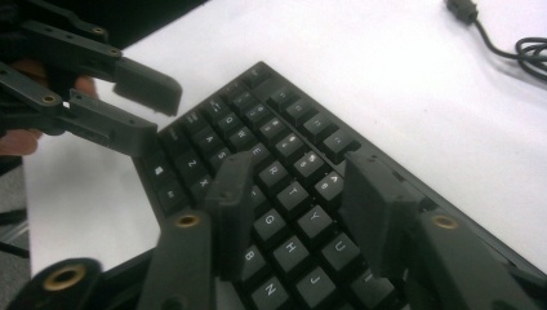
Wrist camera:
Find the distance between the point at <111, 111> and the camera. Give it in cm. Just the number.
14.2

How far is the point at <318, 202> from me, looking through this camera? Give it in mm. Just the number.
151

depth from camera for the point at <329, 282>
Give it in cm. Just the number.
12.4

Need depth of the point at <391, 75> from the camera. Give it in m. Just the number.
0.214

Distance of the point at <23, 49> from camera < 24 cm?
yes

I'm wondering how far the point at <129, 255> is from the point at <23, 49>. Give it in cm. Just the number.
13.6

